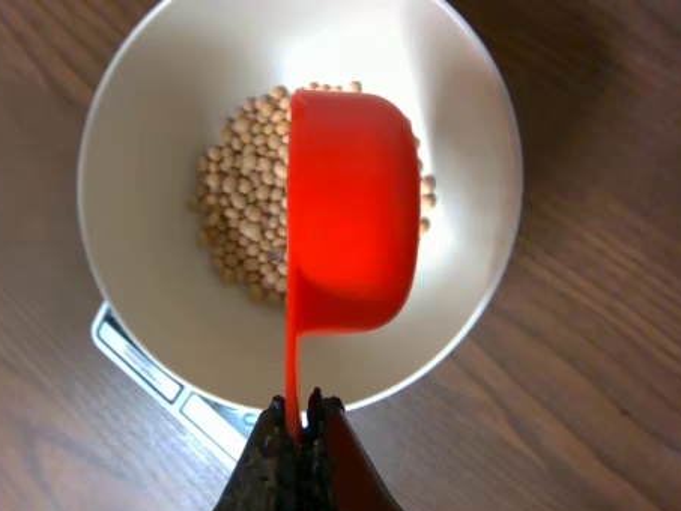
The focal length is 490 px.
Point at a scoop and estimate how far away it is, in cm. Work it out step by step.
Pixel: (354, 157)
Edges: (288, 265), (414, 266)
Size in pixels = √((414 - 288)² + (266 - 265)²) = 126 px
Physical size ≈ 2.5 cm
Depth = focal length × physical size / size in pixels = 490 × 2.5 / 126 = 9.7 cm
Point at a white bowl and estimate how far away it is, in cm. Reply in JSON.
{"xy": [209, 51], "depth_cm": 20.7}
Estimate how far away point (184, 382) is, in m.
0.19
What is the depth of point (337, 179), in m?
0.09
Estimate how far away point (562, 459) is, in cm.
25.0
